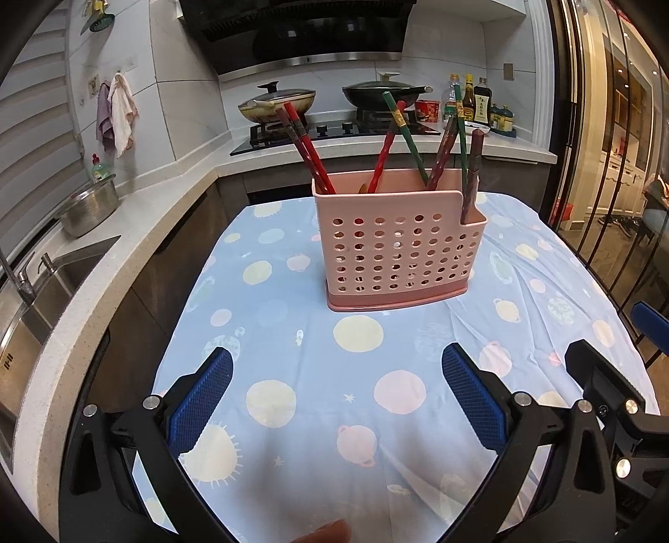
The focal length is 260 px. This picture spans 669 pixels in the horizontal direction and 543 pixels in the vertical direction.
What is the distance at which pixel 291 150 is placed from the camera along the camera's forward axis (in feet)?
2.368

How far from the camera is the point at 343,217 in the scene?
0.226 meters

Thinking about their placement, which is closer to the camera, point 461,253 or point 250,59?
point 461,253

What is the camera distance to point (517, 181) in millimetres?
790

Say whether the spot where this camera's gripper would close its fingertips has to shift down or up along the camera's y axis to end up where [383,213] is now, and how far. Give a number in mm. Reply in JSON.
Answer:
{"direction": "up", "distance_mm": 86}

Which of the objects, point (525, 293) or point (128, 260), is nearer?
point (525, 293)

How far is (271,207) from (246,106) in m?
0.597

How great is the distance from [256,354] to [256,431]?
0.088m

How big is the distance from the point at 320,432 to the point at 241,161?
30.11 inches

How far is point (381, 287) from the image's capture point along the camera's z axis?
0.282 m

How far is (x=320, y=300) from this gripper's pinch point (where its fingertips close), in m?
0.189

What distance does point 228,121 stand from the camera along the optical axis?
1.106 metres

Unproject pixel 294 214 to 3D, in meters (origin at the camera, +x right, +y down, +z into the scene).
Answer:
(-0.077, -0.110, 0.484)

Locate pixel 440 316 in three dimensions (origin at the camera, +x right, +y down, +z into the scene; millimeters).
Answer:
(123, 53, 281)

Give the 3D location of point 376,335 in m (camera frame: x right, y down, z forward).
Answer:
(0.044, 0.070, 0.272)

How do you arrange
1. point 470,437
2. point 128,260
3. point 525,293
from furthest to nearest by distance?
point 128,260 > point 525,293 > point 470,437

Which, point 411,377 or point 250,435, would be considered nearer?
point 250,435

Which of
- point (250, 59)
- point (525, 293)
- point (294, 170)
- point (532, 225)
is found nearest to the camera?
point (525, 293)

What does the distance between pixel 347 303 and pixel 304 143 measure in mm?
184

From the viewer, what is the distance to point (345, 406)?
214 mm

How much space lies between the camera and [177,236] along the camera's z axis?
525 millimetres

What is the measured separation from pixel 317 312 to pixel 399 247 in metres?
0.125

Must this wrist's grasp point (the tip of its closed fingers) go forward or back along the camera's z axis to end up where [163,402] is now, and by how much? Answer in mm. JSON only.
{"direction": "back", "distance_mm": 67}

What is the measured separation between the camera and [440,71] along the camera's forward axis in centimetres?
96.4

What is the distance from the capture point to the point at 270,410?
213 millimetres

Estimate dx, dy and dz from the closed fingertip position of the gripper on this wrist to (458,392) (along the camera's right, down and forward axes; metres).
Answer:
(0.052, 0.016, -0.040)

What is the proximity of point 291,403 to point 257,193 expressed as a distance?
73.3cm
